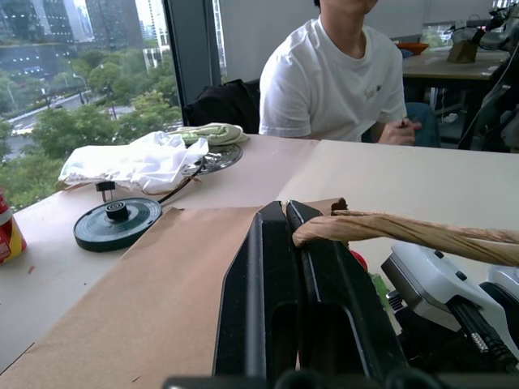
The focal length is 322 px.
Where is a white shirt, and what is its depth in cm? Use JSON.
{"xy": [333, 81], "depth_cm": 82.2}
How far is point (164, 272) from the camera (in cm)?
31.0
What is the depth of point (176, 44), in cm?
94.7
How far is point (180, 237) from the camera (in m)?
0.338
